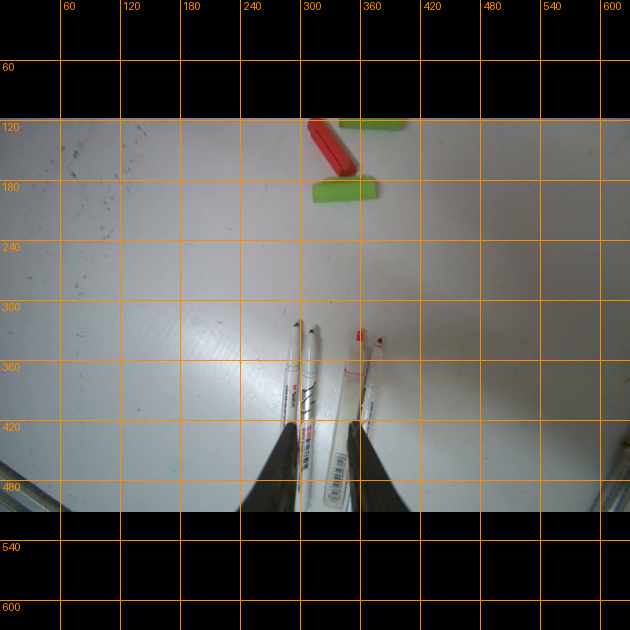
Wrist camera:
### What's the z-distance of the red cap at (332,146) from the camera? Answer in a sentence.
It's about 14.7 cm away.

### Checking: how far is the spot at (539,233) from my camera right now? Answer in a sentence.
It's roughly 15.5 cm from the lens.

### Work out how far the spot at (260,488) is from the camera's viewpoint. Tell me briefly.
Approximately 6.3 cm.

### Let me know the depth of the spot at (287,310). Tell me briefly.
Somewhere near 16.2 cm.

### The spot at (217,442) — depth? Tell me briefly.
Close to 16.7 cm.

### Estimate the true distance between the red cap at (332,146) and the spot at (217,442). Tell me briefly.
Best guess: 21.4 cm.

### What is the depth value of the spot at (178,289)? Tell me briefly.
Approximately 16.4 cm.

